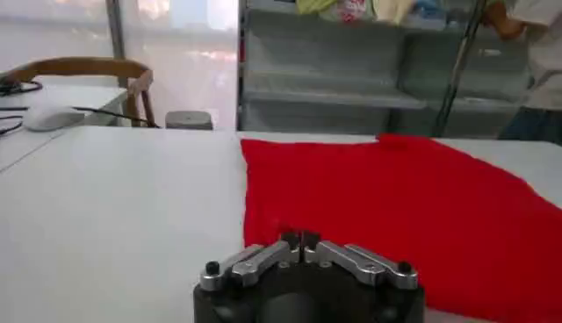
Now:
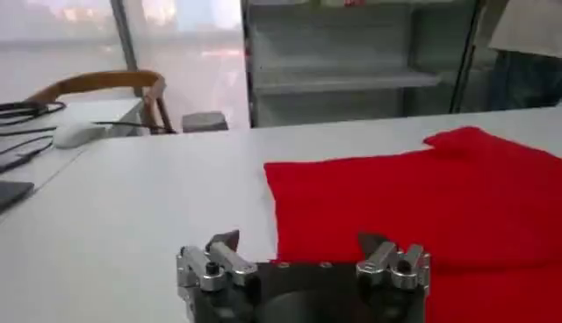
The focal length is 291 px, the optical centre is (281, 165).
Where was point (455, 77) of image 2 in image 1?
[440, 104]
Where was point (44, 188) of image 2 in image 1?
[9, 170]
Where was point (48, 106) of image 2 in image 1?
[22, 85]
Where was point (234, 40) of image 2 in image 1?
[227, 43]
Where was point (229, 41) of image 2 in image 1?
[222, 43]
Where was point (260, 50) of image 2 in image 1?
[254, 54]
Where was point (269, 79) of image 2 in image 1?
[260, 84]
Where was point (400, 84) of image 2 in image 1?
[388, 104]
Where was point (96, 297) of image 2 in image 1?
[51, 298]
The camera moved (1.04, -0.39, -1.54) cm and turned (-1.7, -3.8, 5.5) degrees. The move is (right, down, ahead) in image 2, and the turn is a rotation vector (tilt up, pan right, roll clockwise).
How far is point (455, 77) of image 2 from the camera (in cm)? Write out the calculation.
Same point in image 1: (440, 104)
Lens distortion: small
With the camera's turn undone = (440, 104) rotated by (1.7, 3.8, -5.5) degrees = (460, 76)
Disparity in x = 460 − 455 = 5 px, too small to triangulate
Depth ≈ 132.6 cm
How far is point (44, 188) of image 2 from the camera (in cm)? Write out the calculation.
Same point in image 1: (9, 170)
Lens distortion: small
With the camera's turn undone = (9, 170) rotated by (1.7, 3.8, -5.5) degrees = (45, 185)
Disparity in y = 185 − 188 = -3 px, too small to triangulate
Depth ≈ 45.5 cm
